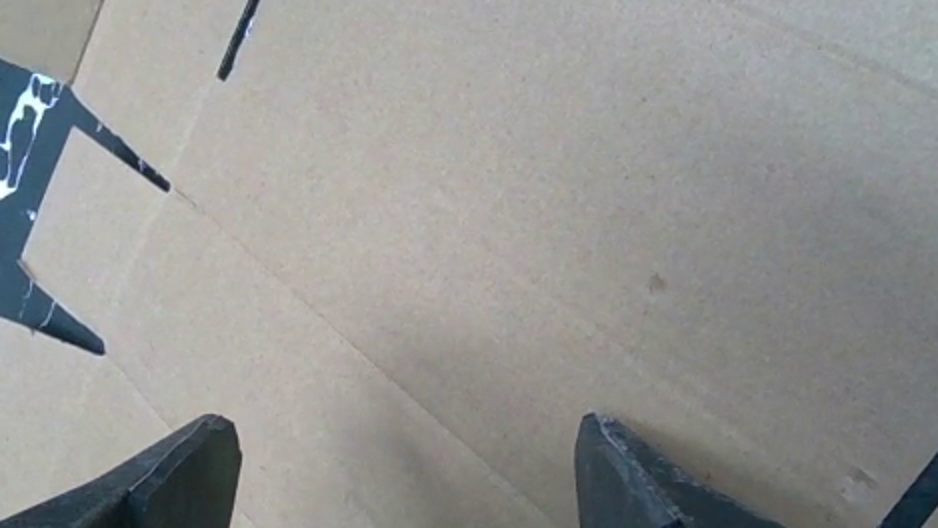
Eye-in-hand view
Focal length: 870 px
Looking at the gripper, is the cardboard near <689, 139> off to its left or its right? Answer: Right.
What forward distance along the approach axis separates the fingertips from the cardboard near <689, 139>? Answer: 3.7 cm.
